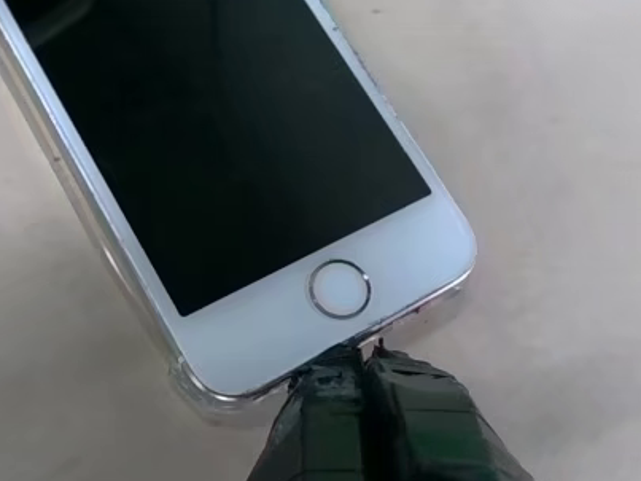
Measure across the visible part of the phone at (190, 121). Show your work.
Real size ~ 5.9 cm
Edge pixels: (74, 198), (336, 27)
Apparent size = sqrt((336 - 74)**2 + (198 - 27)**2) = 313 px
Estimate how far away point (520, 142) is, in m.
0.129
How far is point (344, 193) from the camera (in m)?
0.109
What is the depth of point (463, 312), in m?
0.115
